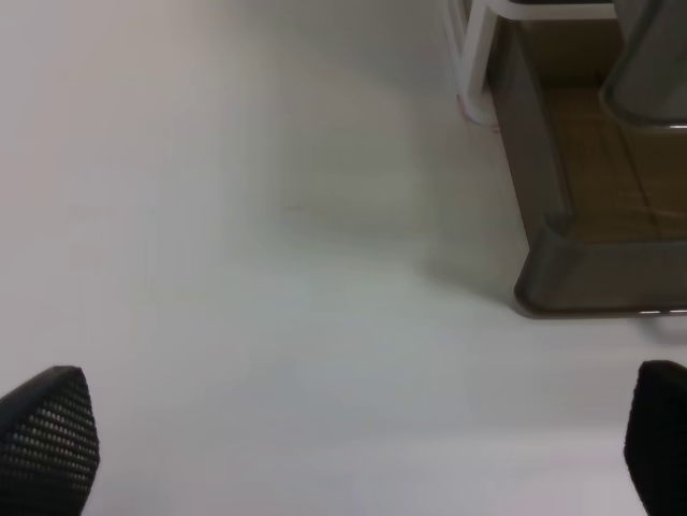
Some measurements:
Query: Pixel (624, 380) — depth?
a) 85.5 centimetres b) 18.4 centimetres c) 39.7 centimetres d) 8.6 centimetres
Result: c
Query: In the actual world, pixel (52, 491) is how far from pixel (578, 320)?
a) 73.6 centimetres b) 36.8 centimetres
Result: b
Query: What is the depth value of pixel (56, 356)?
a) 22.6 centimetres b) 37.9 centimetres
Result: b
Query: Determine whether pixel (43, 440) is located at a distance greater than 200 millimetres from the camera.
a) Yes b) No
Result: b
